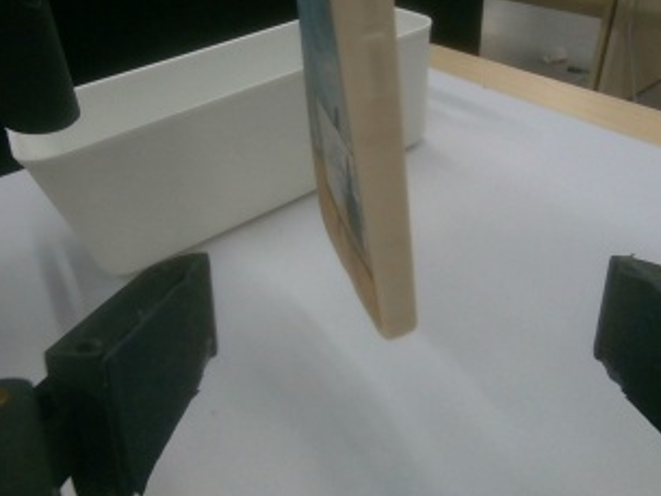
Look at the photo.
Measured point to point, the spot at 159,122 and the bin seen at 215,124 are three centimetres apart.
From where the picture was taken, the bin seen at 215,124 is about twenty-eight centimetres away.
Going straight from the spot at 471,128 to the spot at 423,44 covers nine centimetres.
In the comparison between the spot at 584,59 and the spot at 111,401, the closer to the camera is the spot at 111,401.
